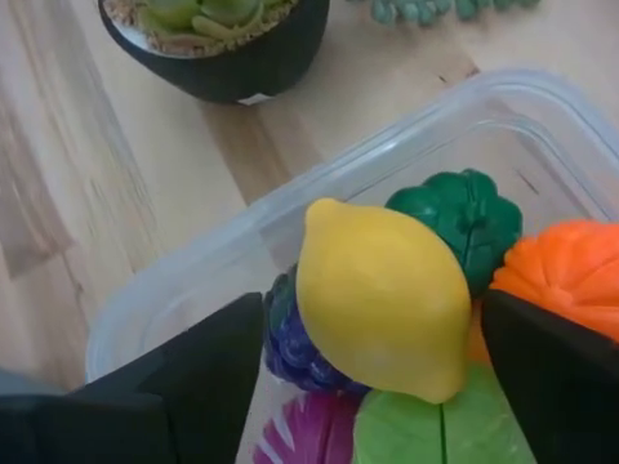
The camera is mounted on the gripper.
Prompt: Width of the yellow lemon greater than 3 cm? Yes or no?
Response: yes

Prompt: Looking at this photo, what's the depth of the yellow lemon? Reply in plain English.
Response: Around 9.7 cm.

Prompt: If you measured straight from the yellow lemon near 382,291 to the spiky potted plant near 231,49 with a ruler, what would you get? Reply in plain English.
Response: Estimated: 11.6 cm.

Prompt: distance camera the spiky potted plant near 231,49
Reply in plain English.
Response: Somewhere near 15.9 cm.

